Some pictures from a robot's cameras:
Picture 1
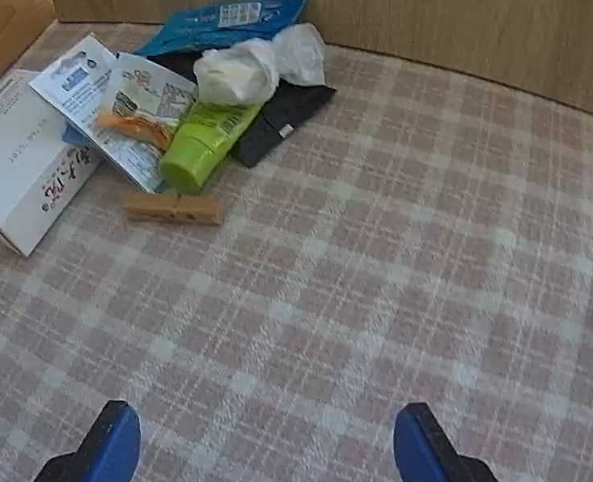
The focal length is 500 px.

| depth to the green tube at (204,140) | 0.288 meters. |
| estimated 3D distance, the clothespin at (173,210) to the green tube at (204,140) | 0.045 meters. |
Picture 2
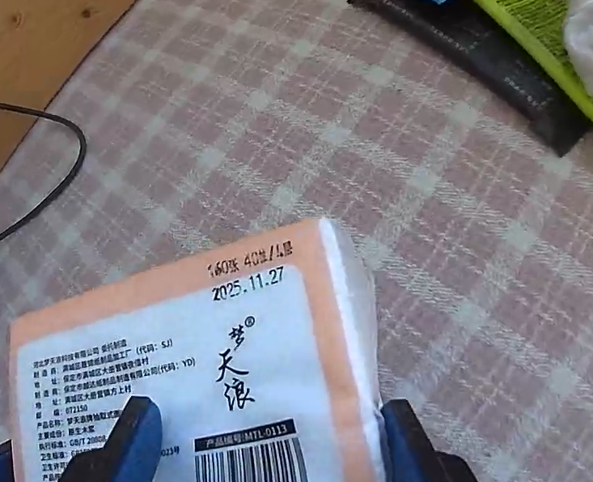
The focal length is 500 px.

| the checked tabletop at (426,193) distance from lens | 0.198 meters. |
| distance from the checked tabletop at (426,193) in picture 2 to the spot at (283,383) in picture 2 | 0.115 meters. |
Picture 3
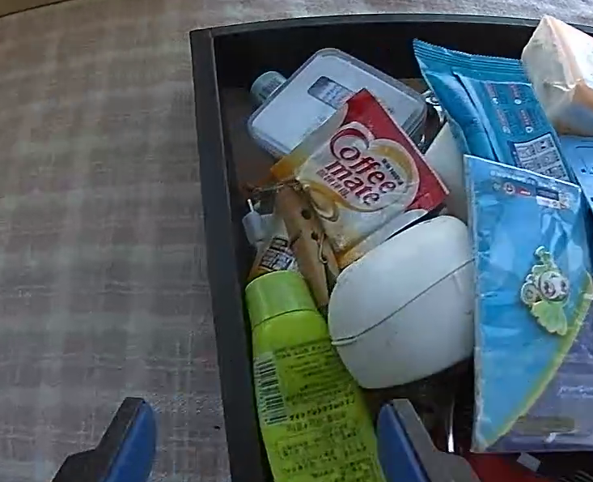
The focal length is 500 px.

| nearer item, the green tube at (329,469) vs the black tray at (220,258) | The green tube. |
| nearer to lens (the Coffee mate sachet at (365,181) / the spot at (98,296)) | The Coffee mate sachet at (365,181). |
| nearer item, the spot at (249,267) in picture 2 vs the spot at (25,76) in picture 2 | The spot at (249,267) in picture 2. |
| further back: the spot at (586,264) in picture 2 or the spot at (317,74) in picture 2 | The spot at (317,74) in picture 2. |
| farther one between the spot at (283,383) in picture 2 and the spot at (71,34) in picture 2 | The spot at (71,34) in picture 2. |
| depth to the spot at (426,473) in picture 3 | 0.081 meters. |
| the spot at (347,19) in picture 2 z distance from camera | 0.248 meters. |
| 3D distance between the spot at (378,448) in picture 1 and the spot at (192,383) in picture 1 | 0.099 meters. |
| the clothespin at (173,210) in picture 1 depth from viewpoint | 0.291 meters. |
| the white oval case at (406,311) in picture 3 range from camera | 0.157 meters. |
